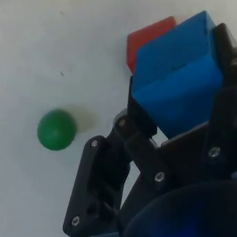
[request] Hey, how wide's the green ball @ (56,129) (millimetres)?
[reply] 45 millimetres.
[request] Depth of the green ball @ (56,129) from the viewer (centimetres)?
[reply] 45.6 centimetres.
